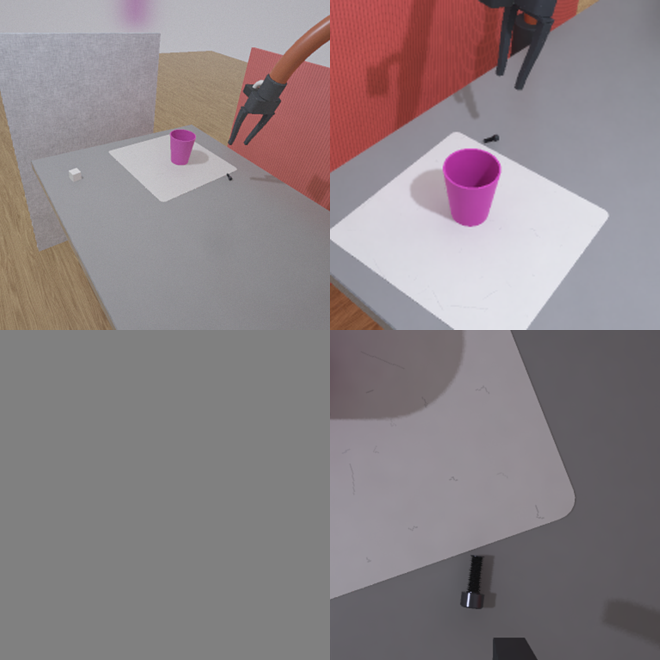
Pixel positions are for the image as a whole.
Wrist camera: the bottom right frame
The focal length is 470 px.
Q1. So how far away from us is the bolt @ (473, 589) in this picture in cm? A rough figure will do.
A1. 25

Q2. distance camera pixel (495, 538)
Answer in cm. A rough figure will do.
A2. 26

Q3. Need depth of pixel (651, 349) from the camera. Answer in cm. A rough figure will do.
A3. 28

